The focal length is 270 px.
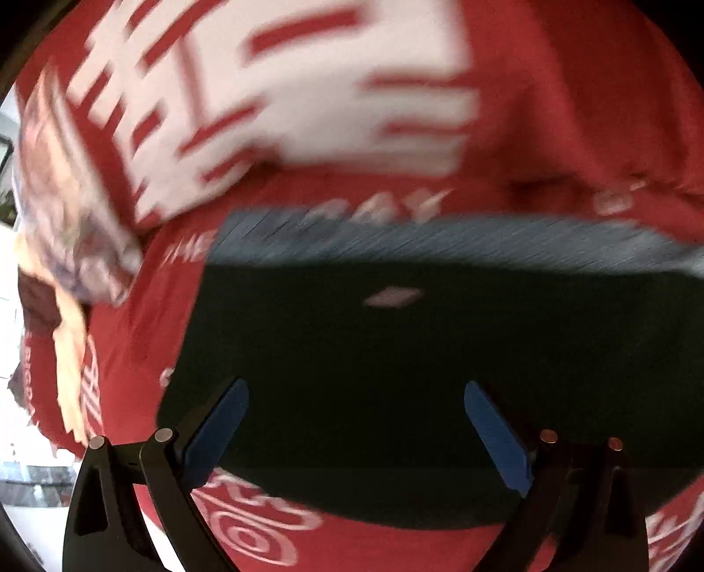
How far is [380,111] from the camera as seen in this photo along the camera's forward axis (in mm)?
120

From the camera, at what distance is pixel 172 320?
21.2 cm

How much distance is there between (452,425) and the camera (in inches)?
4.59

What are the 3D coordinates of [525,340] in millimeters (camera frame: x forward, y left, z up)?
(118, -88, -21)

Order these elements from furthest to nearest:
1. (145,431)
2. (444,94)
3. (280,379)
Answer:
(145,431) > (280,379) > (444,94)

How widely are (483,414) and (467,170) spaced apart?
0.157 meters

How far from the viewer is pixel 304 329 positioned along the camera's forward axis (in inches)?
5.96

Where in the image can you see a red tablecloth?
(551,110)

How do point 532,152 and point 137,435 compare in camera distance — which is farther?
point 137,435

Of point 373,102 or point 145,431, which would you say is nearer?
point 373,102

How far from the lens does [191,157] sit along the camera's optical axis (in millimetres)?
168

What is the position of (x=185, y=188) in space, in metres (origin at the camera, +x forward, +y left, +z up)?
(0.205, 0.157, 0.104)

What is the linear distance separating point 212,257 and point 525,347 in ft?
0.710

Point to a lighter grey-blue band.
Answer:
(440, 242)

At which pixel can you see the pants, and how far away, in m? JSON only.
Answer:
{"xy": [397, 373], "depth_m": 0.132}

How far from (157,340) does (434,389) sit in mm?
245

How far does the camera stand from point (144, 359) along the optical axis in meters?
0.212

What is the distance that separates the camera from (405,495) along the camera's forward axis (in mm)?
110

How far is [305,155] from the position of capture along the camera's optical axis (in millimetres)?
166

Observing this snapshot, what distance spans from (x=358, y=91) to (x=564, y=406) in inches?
7.65
